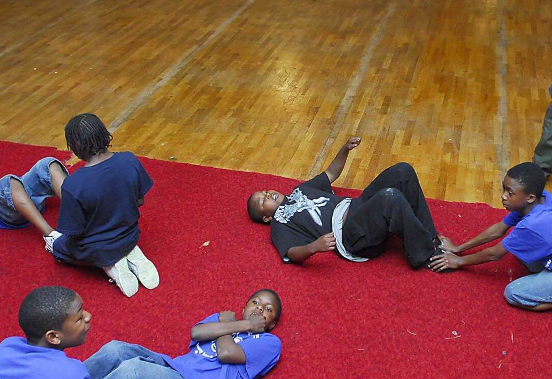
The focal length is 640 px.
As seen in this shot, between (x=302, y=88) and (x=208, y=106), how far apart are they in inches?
29.8

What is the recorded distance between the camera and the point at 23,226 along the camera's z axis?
3.47 metres

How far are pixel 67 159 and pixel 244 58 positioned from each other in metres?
1.98

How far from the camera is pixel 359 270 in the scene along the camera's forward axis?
308cm

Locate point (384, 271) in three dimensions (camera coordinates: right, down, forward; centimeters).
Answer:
(53, 40, 307)

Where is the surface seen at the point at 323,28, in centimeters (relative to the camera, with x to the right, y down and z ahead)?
(45, -155, 606)

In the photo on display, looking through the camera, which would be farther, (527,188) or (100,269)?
(100,269)

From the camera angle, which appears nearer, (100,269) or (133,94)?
(100,269)

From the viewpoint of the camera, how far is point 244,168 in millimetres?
3949

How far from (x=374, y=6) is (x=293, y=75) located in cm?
197

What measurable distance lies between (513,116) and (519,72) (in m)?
0.86

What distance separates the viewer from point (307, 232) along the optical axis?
10.4ft

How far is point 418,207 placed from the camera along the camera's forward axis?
310 cm

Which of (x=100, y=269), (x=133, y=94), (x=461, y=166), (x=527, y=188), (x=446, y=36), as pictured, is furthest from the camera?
(x=446, y=36)

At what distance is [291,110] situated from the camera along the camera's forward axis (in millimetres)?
4636

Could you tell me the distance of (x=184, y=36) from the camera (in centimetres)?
592

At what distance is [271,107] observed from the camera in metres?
4.69

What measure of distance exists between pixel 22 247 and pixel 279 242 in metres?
1.31

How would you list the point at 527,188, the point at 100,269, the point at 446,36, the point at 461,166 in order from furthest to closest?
the point at 446,36
the point at 461,166
the point at 100,269
the point at 527,188

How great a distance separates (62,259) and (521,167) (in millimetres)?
2161

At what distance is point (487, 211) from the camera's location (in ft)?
11.3

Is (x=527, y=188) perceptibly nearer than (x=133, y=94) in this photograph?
Yes

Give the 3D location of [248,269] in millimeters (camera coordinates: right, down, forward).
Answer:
(-129, 386, 3106)
